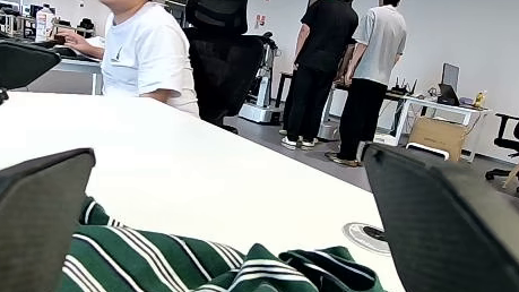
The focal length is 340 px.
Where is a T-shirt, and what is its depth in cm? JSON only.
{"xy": [146, 59], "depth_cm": 102.2}
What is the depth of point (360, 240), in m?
0.351
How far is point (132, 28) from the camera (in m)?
1.059
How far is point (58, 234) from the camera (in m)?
0.081
